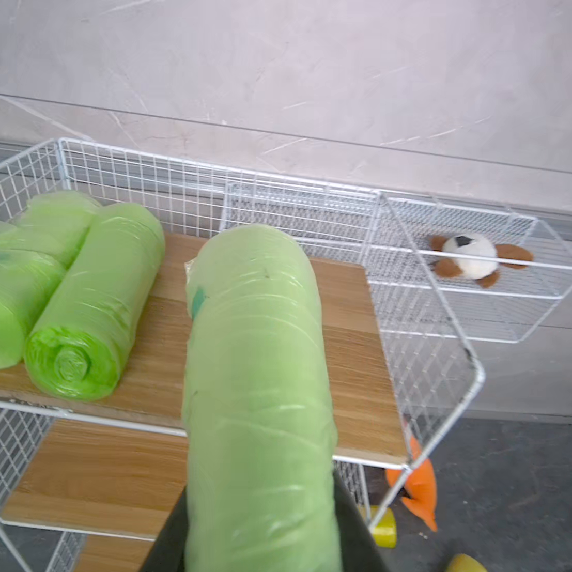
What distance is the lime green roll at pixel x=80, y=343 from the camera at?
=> 6.6in
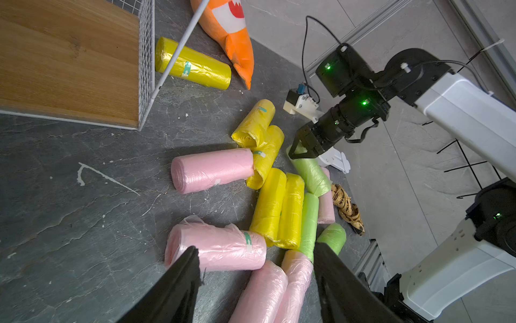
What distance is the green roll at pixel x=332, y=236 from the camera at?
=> 16.8in
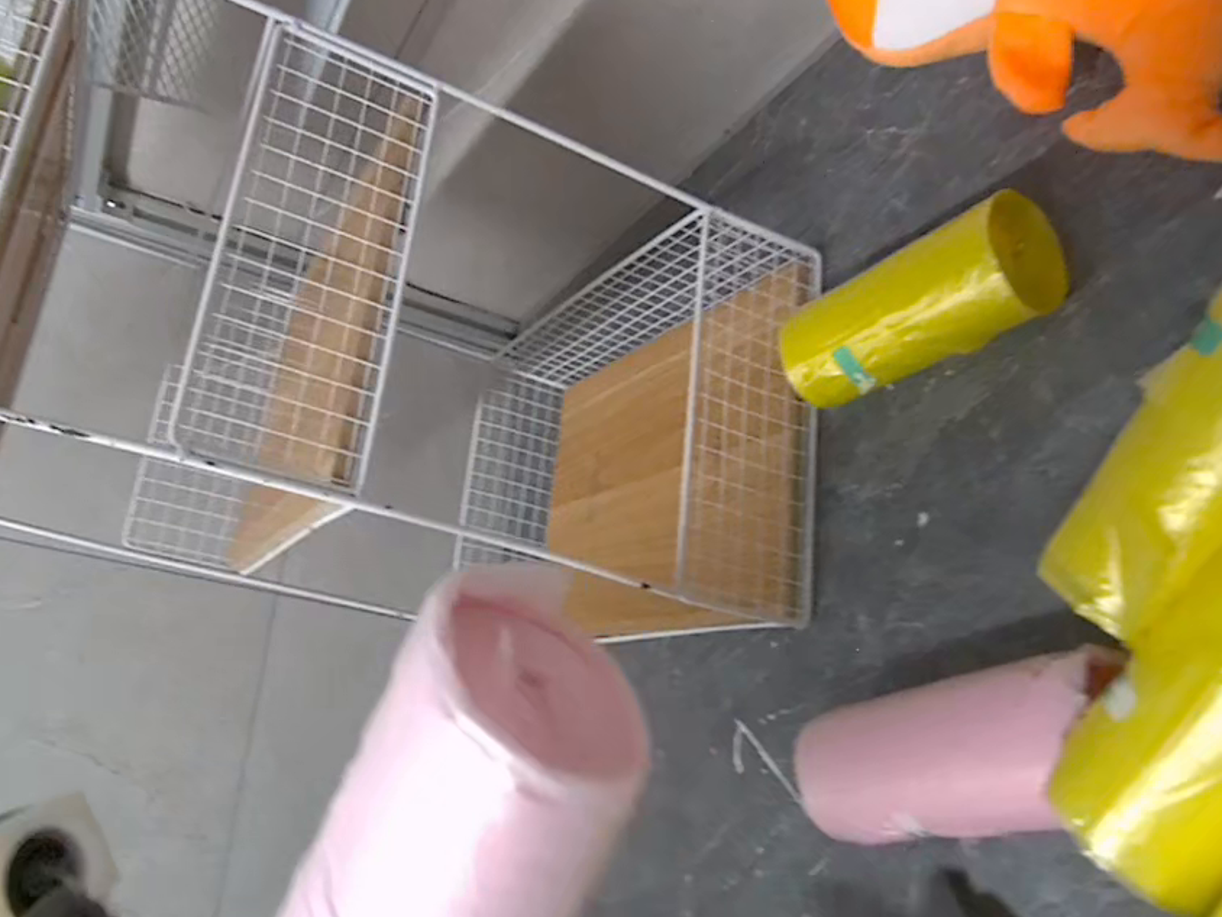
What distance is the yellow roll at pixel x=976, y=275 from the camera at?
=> 15.7in
